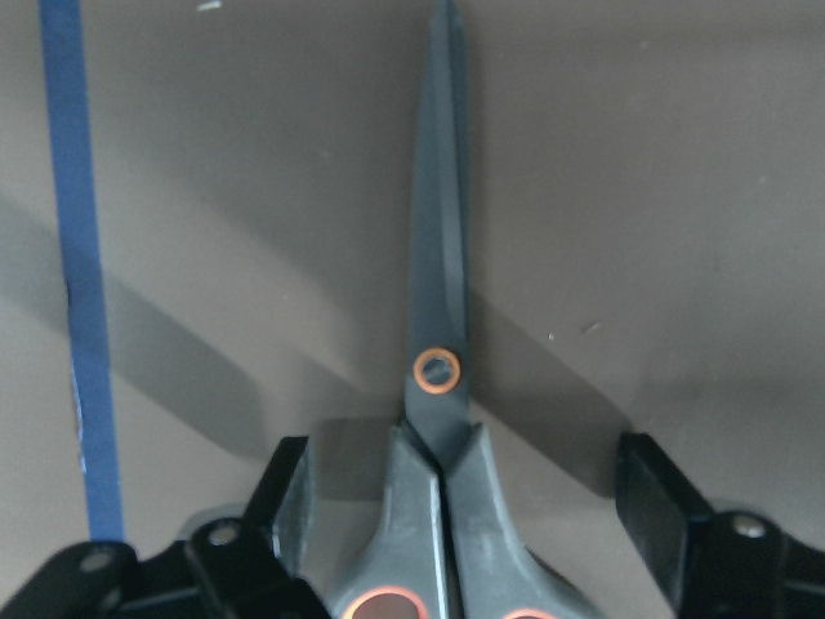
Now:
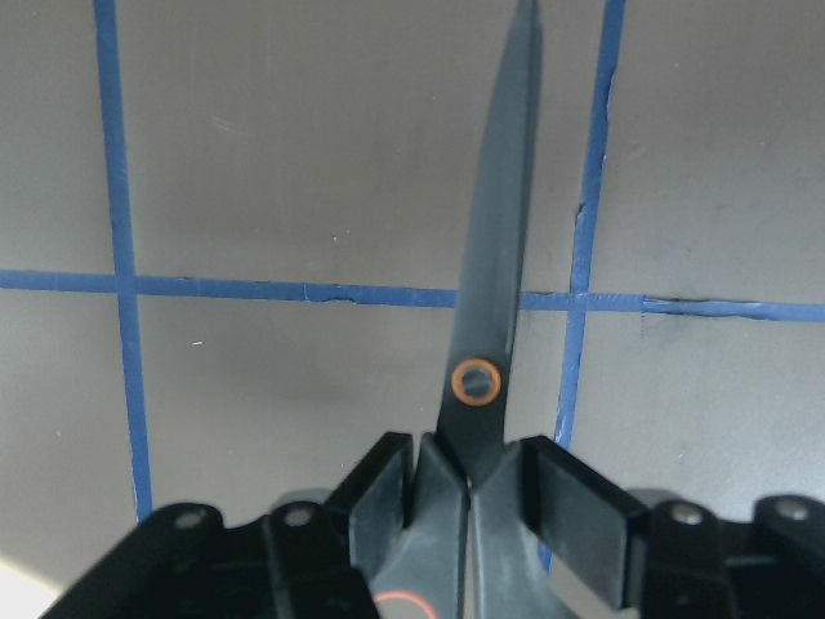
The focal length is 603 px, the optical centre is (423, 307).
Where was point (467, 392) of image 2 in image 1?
moved
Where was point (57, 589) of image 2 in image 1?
out of view
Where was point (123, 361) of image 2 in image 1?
[46, 71]
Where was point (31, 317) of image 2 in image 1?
out of view
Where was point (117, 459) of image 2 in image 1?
[41, 319]
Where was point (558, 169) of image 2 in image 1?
out of view
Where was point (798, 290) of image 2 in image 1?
out of view
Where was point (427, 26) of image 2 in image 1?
out of view
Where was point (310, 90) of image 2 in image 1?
out of view
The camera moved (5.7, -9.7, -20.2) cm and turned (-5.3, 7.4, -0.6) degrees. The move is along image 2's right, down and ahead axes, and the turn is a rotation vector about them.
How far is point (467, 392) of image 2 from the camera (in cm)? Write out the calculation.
Match in image 1: it moved, so can't triangulate
Depth by eye ~ 13.7 cm
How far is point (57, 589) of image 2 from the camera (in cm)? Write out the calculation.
Match in image 1: out of view, so can't triangulate
Depth by eye ~ 36.1 cm
